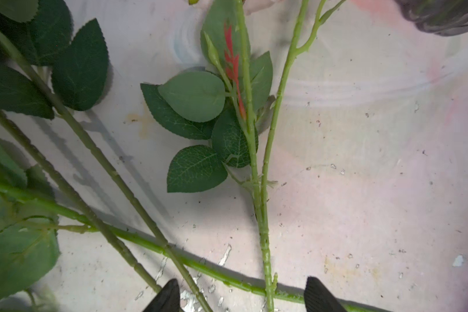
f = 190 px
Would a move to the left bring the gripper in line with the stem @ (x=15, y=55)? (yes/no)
yes

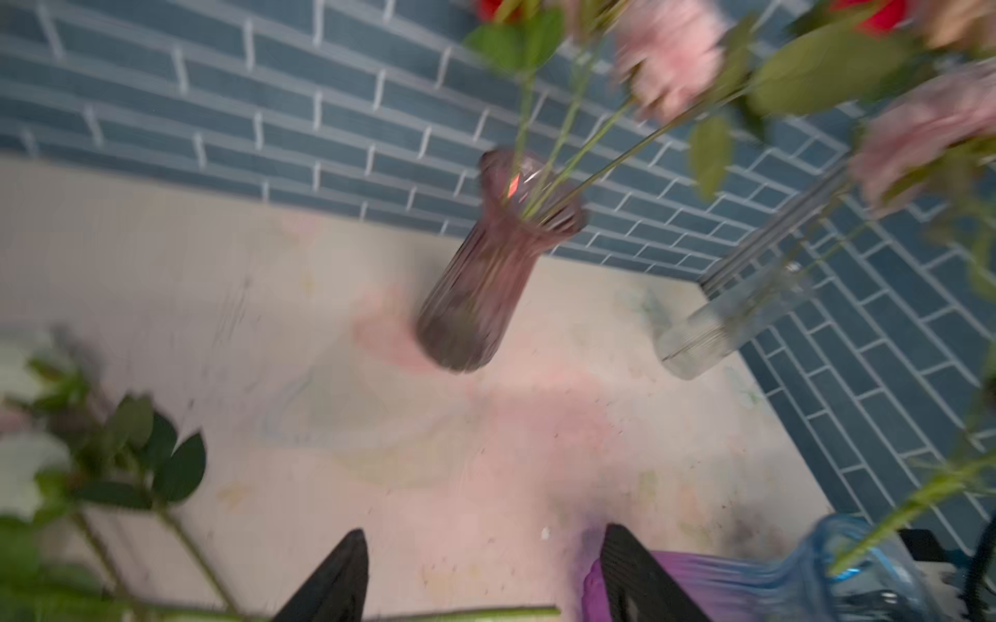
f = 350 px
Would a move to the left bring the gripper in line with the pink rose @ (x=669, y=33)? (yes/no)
no

